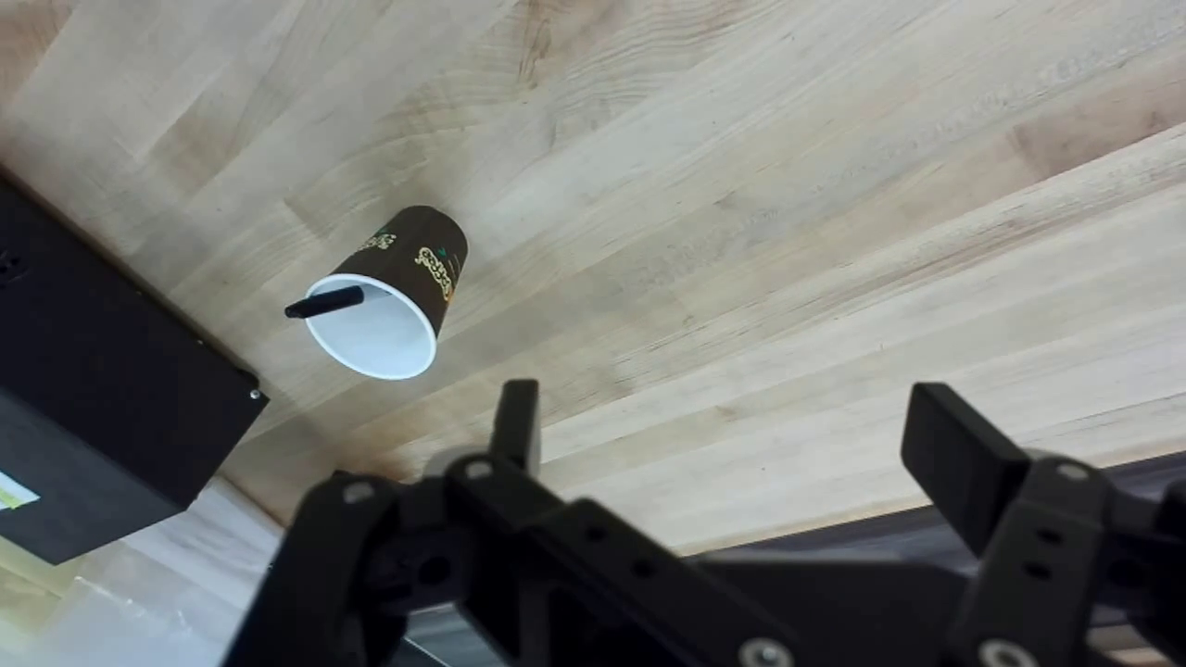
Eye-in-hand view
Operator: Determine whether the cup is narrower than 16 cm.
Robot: yes
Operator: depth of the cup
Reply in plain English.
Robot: From the viewpoint of this photo, the cup is 48.2 cm away.
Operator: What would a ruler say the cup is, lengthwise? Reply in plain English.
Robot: The object referred to as the cup is roughly 12.4 cm long.
